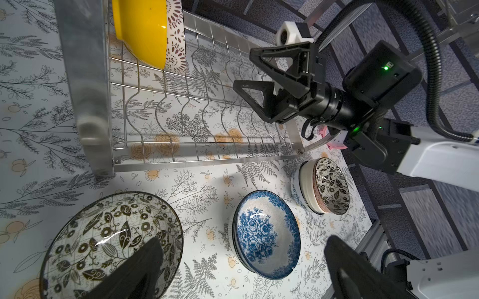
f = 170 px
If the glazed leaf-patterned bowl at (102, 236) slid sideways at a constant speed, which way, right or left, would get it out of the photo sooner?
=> Left
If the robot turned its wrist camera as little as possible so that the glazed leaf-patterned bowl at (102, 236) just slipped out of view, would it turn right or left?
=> Right
